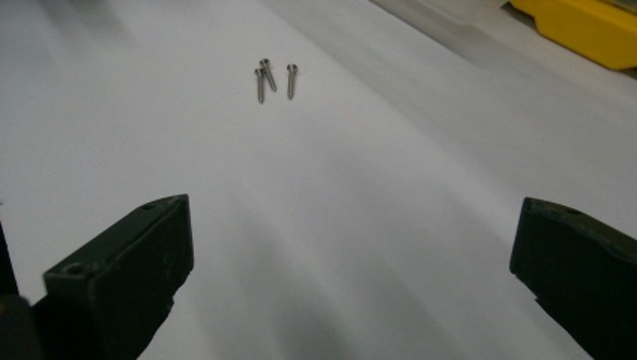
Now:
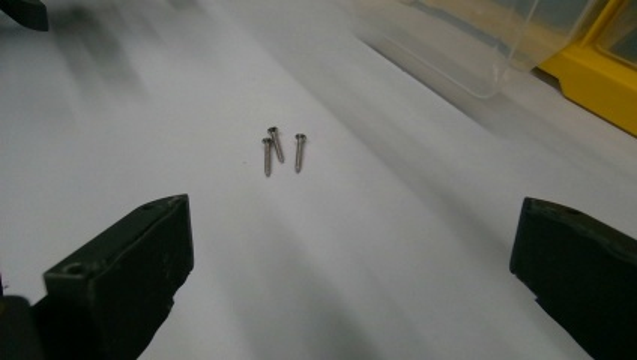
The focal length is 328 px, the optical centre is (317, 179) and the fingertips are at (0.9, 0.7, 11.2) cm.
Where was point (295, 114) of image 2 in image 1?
[286, 49]
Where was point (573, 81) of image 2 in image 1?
[548, 18]
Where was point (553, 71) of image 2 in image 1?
[528, 8]
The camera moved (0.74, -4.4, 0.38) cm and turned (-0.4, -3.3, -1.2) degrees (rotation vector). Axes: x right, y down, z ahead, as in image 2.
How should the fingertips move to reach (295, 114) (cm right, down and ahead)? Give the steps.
Match in image 1: (286, 49)
Lens distortion: small
Corrected for the turn = (286, 49) rotated by (0.4, 3.3, 1.2) degrees = (308, 46)
Disparity in y = 46 - 114 = -68 px
Pixels from centre = 46 - 179 = -133 px
Depth = (focal length * move down - pixels from centre * move ahead) / disparity = (328 * (-4.4) - (-133) * 0.38) / (-68) = (-1443.2 - (-50.54)) / (-68) = -1392.66 / (-68) = 20.5 cm
Right of the camera = (x - centre x) * depth / focal length = (295 - 317) * 20.5 / 328 = -1.4 cm
Down from the camera = (y - centre y) * depth / focal length = (114 - 179) * 20.5 / 328 = -4.1 cm
From the fingertips = (right, down, depth) - fingertips = (-1.4, -4.1, 20.5) - (0.9, 0.7, 11.2) = (-2.3, -4.8, 9.3) cm
Would the fingertips close on that exact spot? no
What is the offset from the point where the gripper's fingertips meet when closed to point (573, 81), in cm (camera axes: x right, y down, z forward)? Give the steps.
Match in image 1: (548, 18)
Lens distortion: small
Corrected for the turn = (548, 18) rotated by (0.4, 3.3, 1.2) degrees = (582, 13)
Disparity in y = 13 - 81 = -68 px
Pixels from centre = 13 - 179 = -166 px
Depth = (focal length * move down - pixels from centre * move ahead) / disparity = (328 * (-4.4) - (-166) * 0.38) / (-68) = (-1443.2 - (-63.08)) / (-68) = -1380.12 / (-68) = 20.3 cm
Right of the camera ~ 16.0 cm
Down from the camera ~ -6.2 cm
From the fingertips = (right, down, depth) - fingertips = (16.0, -6.2, 20.3) - (0.9, 0.7, 11.2) = (15.1, -6.9, 9.1) cm
Would the fingertips close on that exact spot? no
